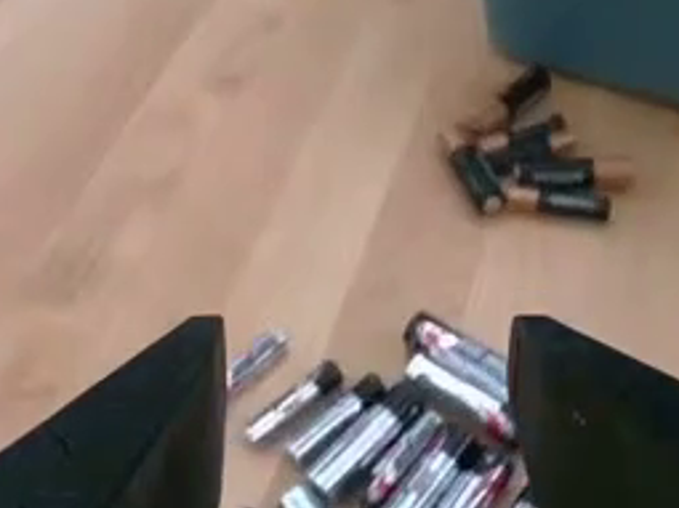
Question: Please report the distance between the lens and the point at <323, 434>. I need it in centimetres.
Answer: 31.1 centimetres

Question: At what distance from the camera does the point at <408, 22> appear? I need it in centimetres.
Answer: 46.3 centimetres

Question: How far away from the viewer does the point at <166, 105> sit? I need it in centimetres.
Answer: 43.9 centimetres

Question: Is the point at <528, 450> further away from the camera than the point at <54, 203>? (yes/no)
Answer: no

